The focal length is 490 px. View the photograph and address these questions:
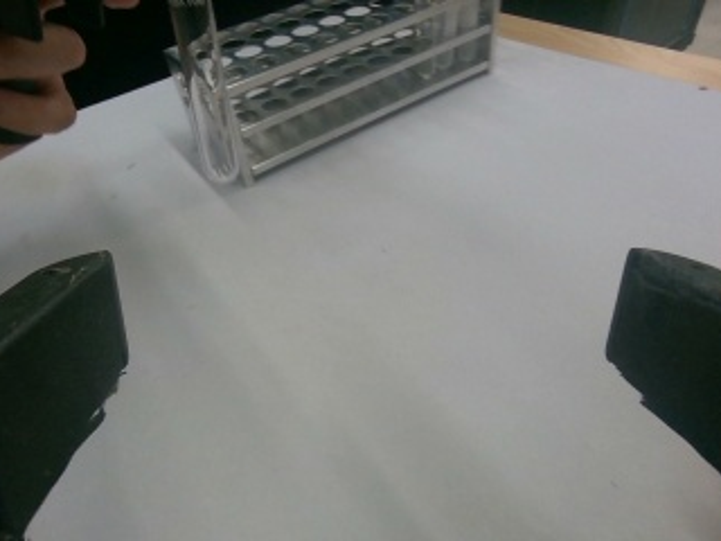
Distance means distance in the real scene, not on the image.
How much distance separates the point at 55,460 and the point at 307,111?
32.2cm

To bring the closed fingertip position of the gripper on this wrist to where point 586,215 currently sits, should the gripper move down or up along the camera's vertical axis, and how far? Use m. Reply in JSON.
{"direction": "up", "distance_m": 0.038}

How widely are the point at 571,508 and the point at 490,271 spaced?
0.121 meters

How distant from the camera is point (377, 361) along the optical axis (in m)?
0.230

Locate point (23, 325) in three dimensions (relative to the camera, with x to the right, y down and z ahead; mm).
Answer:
(-43, 7, 59)

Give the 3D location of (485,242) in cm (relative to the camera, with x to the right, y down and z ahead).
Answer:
(7.0, -1.6, 28.2)

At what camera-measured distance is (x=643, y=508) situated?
0.582 ft

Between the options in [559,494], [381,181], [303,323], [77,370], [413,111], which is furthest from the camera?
[413,111]

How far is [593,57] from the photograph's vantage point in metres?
0.476

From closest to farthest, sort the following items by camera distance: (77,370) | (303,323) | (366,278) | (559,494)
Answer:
(77,370)
(559,494)
(303,323)
(366,278)

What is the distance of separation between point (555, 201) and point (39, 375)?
29.3 centimetres

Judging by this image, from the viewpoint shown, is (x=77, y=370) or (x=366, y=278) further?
(x=366, y=278)

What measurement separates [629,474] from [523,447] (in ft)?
0.121

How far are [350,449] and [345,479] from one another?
1.2cm

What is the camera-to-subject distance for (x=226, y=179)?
351mm

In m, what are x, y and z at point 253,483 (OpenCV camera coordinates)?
(-0.043, 0.085, 0.193)

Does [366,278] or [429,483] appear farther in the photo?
[366,278]

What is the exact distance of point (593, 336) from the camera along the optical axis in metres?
0.230

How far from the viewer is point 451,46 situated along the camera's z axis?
0.391 m

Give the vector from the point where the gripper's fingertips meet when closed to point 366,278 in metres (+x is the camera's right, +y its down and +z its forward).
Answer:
(0.001, -0.002, 0.157)

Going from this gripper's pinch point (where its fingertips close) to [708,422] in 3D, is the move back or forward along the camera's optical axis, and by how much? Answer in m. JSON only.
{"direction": "back", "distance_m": 0.040}

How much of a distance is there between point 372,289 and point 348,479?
0.102 meters

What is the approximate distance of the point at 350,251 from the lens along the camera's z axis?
0.286 meters

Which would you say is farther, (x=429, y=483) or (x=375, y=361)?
(x=375, y=361)

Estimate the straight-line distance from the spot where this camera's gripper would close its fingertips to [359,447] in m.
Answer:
0.110

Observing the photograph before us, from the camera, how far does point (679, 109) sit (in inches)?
14.21

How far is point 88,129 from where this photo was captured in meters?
0.435
